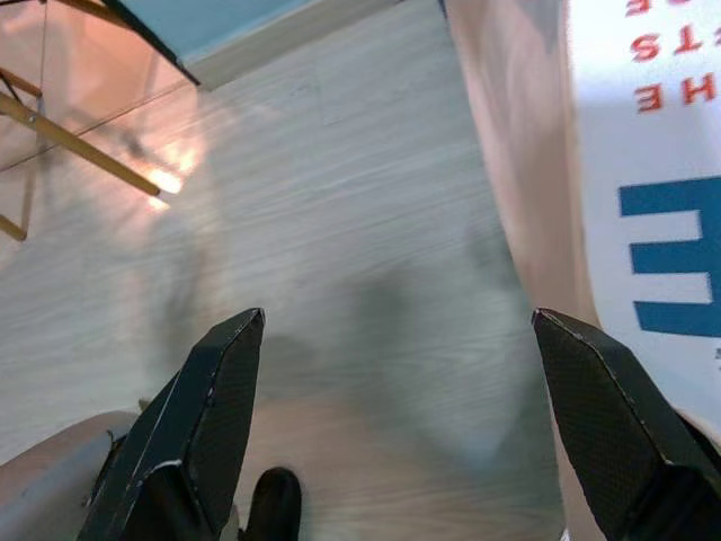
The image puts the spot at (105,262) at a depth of 83.4 cm.
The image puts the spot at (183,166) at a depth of 82.6 cm.
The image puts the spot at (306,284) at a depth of 65.9 cm.
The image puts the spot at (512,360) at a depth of 52.8 cm.
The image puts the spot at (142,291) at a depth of 78.8 cm.
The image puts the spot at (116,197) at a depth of 86.4 cm.
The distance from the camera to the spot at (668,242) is 10.5 cm.
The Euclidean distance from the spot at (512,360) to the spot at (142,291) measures 61.4 cm.
